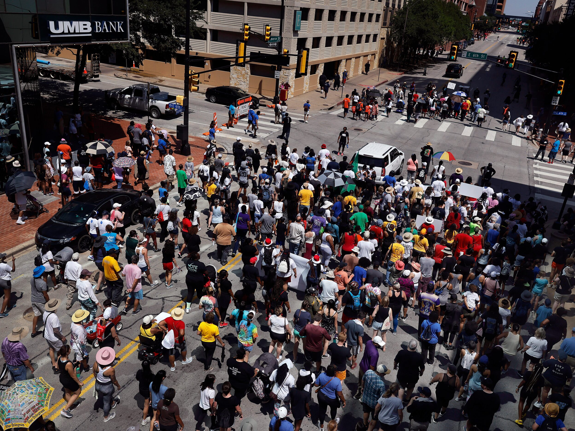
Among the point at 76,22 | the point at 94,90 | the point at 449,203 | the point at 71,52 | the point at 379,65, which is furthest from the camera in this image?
the point at 379,65

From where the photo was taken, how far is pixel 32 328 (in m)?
11.2

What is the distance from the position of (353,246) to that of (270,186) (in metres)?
4.83

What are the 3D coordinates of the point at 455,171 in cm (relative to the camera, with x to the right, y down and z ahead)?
(858, -224, 2273)

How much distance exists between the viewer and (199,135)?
28081 millimetres

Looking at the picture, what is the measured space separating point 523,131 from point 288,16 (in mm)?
21546

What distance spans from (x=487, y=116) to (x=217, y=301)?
37064mm

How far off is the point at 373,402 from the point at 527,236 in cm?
986

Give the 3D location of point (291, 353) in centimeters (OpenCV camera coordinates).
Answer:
(11, 332, 1079)

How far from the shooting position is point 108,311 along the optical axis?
32.8 feet

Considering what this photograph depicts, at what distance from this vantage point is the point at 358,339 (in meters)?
10.1

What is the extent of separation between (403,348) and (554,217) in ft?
46.2

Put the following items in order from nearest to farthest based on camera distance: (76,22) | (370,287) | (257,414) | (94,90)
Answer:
(257,414) < (370,287) < (76,22) < (94,90)

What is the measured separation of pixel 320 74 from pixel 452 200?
33.5 metres

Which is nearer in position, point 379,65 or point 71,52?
point 71,52

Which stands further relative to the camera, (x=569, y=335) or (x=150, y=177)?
(x=150, y=177)

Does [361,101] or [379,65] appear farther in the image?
[379,65]

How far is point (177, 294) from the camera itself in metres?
12.8

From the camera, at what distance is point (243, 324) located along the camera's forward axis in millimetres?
9549

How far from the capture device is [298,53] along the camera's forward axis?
1475 inches

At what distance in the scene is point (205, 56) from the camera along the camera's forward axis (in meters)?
42.7

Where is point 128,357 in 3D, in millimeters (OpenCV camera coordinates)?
(-3652, 3268, 10382)

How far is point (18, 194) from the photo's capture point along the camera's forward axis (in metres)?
16.1
